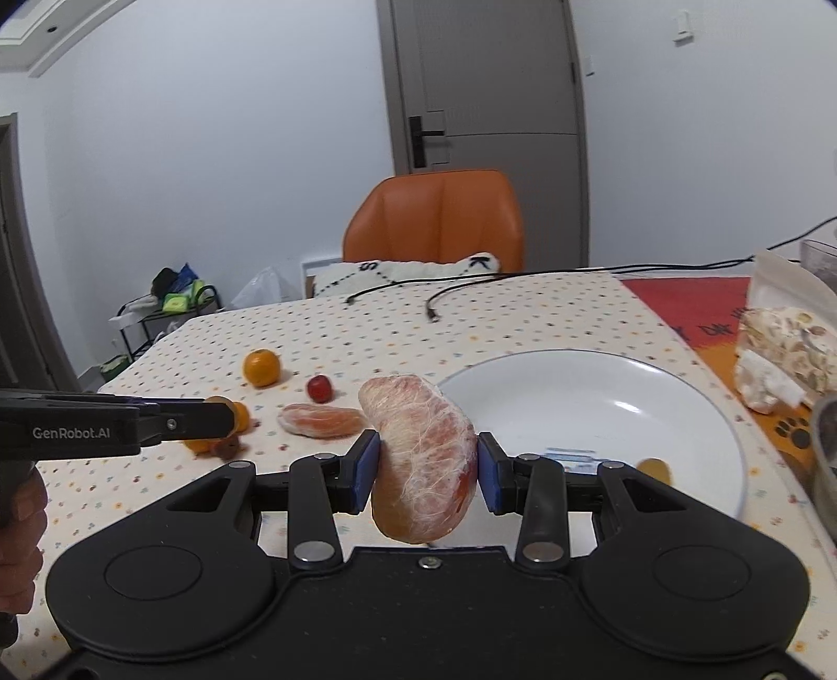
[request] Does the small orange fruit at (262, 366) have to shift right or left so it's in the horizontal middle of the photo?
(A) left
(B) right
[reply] (B) right
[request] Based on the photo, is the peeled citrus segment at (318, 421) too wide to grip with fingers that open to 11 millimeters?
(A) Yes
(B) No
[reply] (A) Yes
